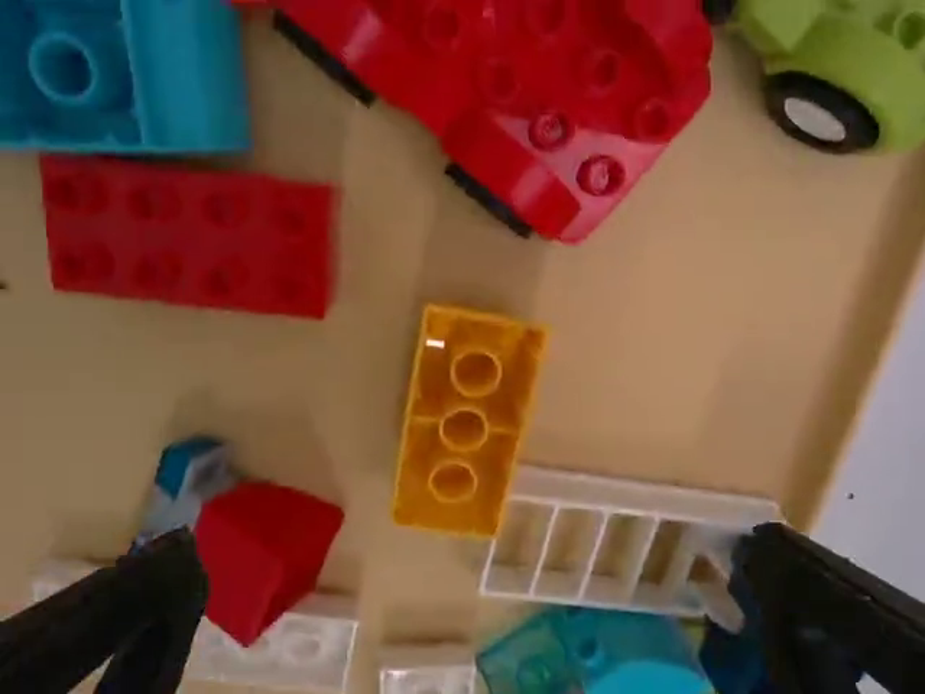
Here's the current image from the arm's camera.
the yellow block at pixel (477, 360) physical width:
3.2 centimeters
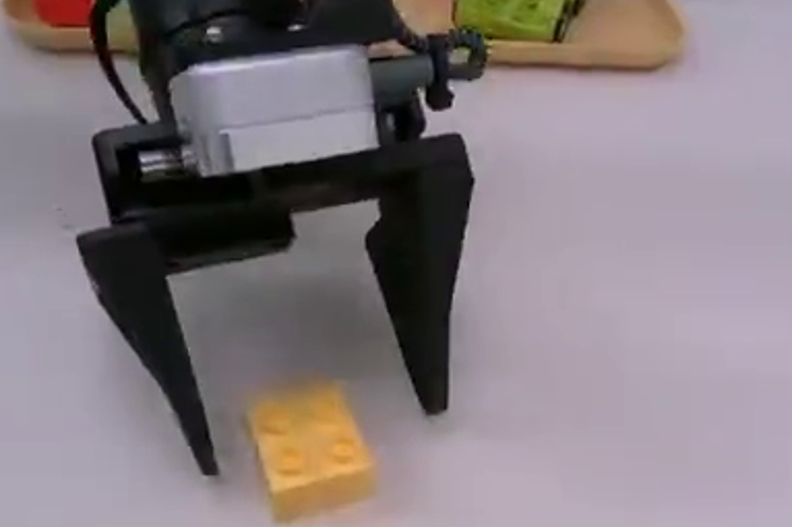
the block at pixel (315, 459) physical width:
3.3 centimeters
